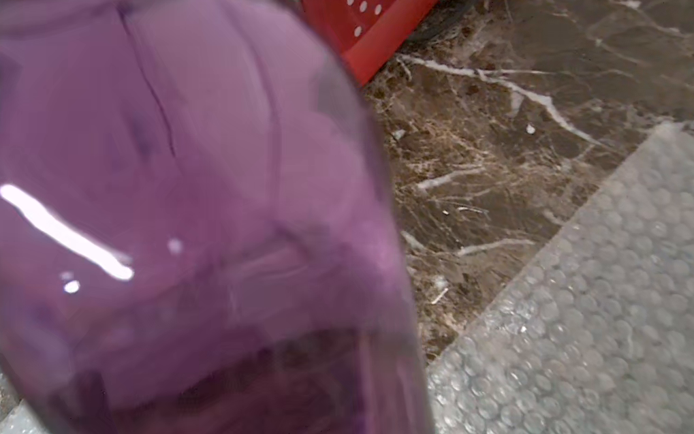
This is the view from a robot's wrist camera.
### Is the surface at (445,370) nearer than 200 mm to the camera or not? Answer yes or no.
no

### Is the surface at (453,208) nearer than 200 mm to the camera or not? Answer yes or no.
no

### Is the surface at (411,93) nearer than 200 mm to the camera or not? Answer yes or no.
no

### Is the surface at (570,24) nearer than 200 mm to the camera or not? Answer yes or no.
no

### Is the surface at (459,144) nearer than 500 mm to the camera or not? Answer yes or no.
yes

### Is the surface at (343,37) nearer than 170 mm to the camera or not? Answer yes or no.
no

### distance from camera to the surface at (473,208)?
~303 mm

### Calculate the distance from the surface at (453,208) to the surface at (473,208).
~12 mm

